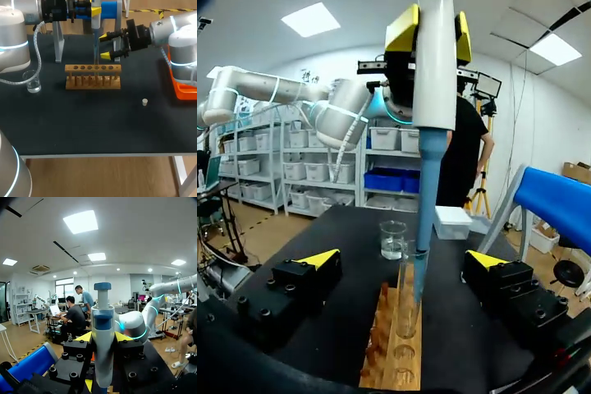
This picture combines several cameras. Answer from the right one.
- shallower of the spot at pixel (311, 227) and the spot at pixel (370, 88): spot at pixel (370, 88)
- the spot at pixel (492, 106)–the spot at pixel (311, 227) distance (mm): 1970
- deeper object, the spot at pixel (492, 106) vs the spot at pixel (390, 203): spot at pixel (390, 203)
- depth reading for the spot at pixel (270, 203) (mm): 2213
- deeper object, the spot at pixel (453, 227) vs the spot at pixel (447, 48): spot at pixel (453, 227)
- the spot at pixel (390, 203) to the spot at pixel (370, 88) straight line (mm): 1927
